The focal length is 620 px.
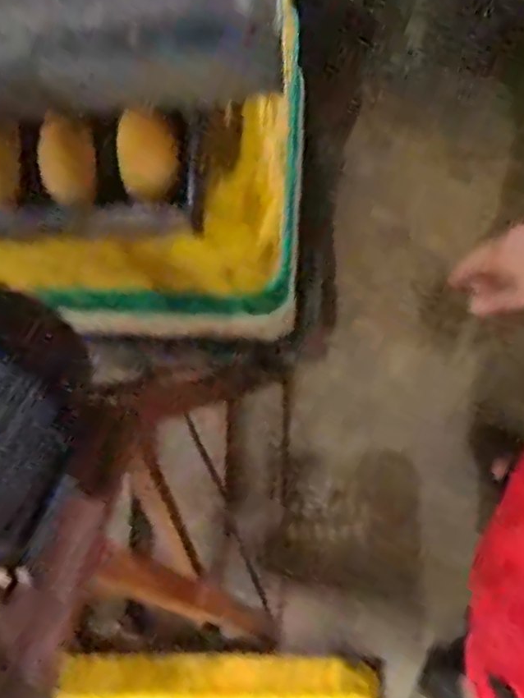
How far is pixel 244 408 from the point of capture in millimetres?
1174

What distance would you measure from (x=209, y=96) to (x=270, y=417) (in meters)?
0.800

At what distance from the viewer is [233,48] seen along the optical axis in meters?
0.447

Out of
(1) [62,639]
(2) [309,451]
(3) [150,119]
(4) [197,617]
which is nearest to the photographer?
(3) [150,119]

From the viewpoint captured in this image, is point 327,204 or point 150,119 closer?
point 150,119

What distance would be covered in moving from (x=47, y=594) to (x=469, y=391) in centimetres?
80.9

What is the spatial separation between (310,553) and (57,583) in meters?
0.434

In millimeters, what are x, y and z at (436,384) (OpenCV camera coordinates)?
(342, 70, 1176)

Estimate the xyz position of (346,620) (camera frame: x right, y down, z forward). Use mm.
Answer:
(157, 492, 1120)

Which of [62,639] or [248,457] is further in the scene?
[248,457]

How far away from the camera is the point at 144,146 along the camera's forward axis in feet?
1.515

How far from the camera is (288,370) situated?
1.173m

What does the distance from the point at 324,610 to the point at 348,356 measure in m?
0.464

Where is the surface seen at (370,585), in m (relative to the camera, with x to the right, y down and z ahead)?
(0.206, 0.441, 1.145)

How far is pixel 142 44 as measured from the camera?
45.7 cm

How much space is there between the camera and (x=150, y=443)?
3.621 ft

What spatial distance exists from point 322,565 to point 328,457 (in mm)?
196

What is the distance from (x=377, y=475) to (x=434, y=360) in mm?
249

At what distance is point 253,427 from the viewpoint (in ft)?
3.852

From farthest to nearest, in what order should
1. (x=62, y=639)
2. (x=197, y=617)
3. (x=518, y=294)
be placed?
(x=197, y=617)
(x=62, y=639)
(x=518, y=294)

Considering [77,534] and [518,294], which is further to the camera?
[77,534]

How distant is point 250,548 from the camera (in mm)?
1125

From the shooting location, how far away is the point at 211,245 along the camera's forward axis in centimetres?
62.5
